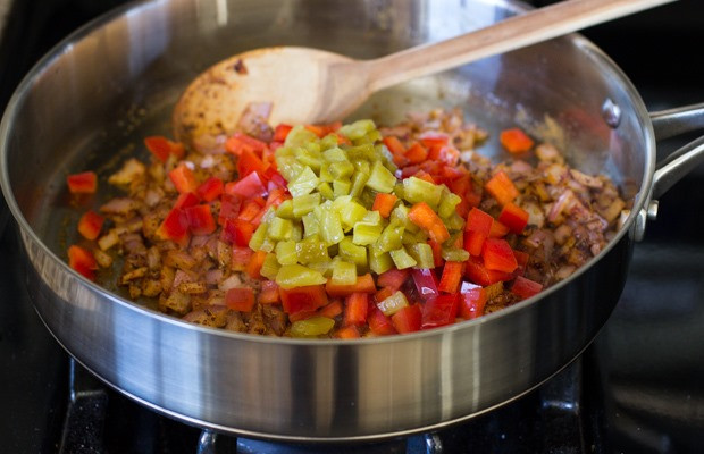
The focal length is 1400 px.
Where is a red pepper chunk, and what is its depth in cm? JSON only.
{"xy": [302, 299], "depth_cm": 57.1}
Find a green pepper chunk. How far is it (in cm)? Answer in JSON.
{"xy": [298, 276], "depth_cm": 57.3}
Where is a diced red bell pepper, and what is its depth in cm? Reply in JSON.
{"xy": [352, 288], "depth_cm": 57.5}
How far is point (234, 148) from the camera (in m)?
0.68
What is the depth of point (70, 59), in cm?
65.8
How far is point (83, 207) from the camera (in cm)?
66.7
